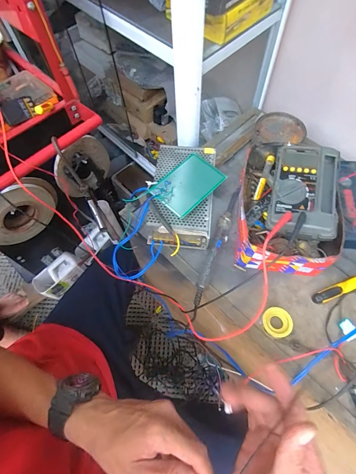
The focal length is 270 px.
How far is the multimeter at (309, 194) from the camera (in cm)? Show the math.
Edge pixels: (302, 145), (302, 239)
Actual span across the line of sight ≈ 15.3 cm
Span in pixels = 239 - 145 = 94 px
Depth = focal length × actual span / span in pixels = 270 × 15.3 / 94 = 43.9 cm
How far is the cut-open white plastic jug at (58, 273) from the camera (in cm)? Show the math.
Edge pixels: (38, 293), (80, 258)
Actual span across the line of sight ≈ 17.4 cm
Span in pixels = √((80 - 38)² + (293 - 258)²) = 55 px
Depth = focal length × actual span / span in pixels = 270 × 17.4 / 55 = 85.4 cm
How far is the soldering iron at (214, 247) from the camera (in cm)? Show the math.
Edge pixels: (237, 187), (191, 320)
Actual span across the line of sight ≈ 25.6 cm
Span in pixels = √((237 - 191)² + (320 - 187)²) = 141 px
Depth = focal length × actual span / span in pixels = 270 × 25.6 / 141 = 49.0 cm
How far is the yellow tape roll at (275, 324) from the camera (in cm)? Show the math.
Edge pixels: (260, 322), (293, 322)
Actual span across the line of sight ≈ 5.2 cm
Span in pixels = 293 - 260 = 33 px
Depth = focal length × actual span / span in pixels = 270 × 5.2 / 33 = 42.5 cm
